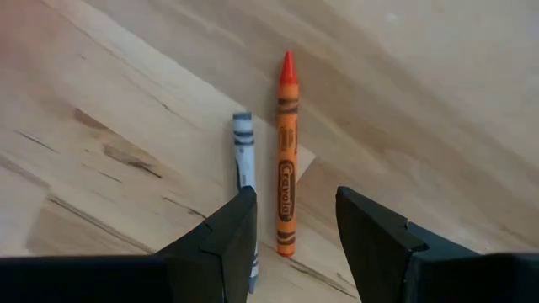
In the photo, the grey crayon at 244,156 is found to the left of the gripper.
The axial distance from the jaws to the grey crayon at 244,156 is 16 millimetres.
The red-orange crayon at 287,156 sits 20 millimetres from the gripper's fingertips.
